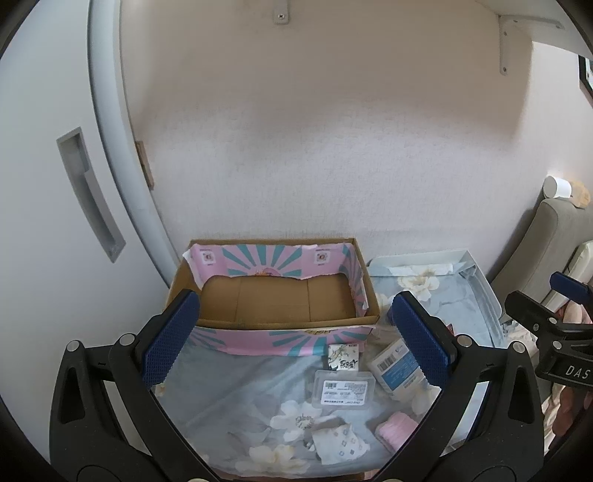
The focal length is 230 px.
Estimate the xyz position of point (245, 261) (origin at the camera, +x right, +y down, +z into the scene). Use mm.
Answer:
(-98, 57, 450)

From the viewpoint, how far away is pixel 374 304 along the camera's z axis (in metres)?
0.316

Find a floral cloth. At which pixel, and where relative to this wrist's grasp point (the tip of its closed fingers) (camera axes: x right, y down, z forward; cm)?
(241, 400), offset (-8.7, 23.8, 16.4)

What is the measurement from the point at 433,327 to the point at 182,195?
1.353 feet

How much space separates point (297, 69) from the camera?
0.861 feet

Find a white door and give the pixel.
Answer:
[55,222]

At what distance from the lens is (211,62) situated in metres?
0.246

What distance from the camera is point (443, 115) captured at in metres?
0.290

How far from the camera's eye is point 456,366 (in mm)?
50

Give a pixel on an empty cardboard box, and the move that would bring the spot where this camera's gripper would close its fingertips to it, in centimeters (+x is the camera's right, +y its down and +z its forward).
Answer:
(274, 300), offset (-4.0, 9.9, 30.7)

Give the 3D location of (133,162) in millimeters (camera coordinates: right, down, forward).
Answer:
(-262, -115, 296)

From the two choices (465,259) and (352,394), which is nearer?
(352,394)

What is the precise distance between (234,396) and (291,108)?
0.458m

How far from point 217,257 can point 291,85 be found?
0.340 metres

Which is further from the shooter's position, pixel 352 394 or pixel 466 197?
pixel 466 197

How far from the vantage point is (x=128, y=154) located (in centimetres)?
28.3

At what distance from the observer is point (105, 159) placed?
0.247m

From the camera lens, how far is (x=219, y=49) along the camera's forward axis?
23.5cm

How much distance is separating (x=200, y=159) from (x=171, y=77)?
0.149 meters

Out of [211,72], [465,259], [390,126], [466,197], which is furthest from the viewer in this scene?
[465,259]
